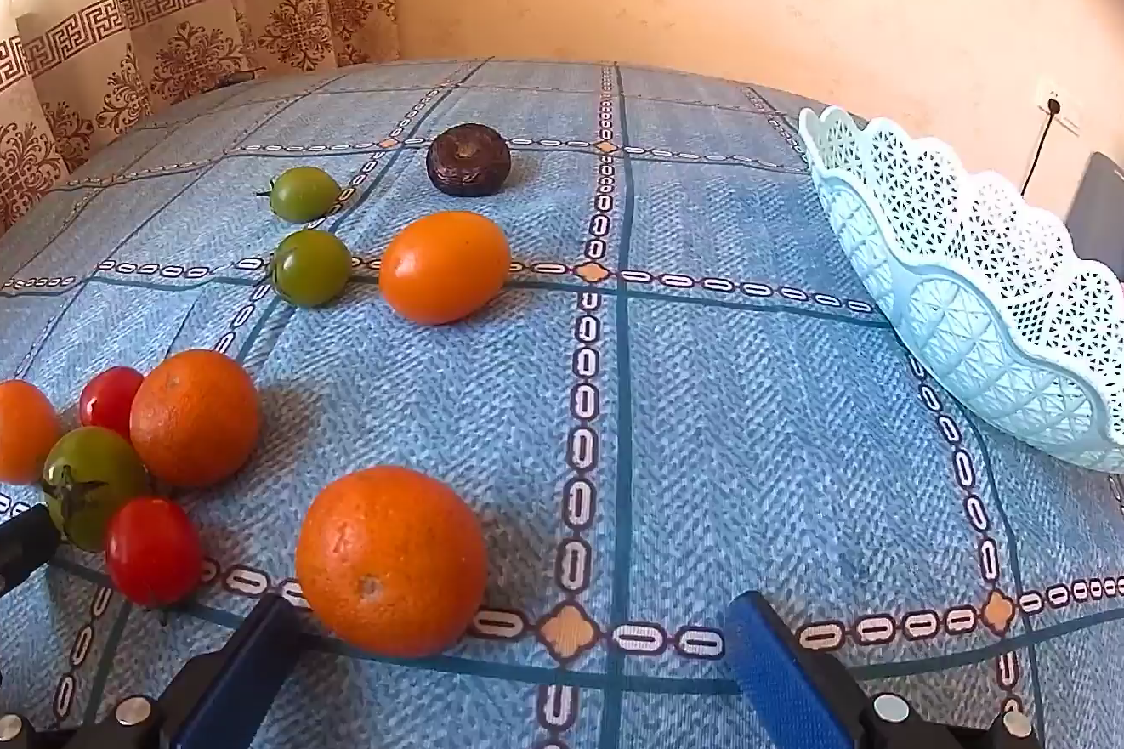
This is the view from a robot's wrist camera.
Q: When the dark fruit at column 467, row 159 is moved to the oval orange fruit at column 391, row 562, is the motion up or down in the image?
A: Down
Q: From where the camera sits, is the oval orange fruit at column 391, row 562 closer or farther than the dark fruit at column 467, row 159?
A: Closer
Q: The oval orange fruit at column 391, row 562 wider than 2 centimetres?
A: Yes
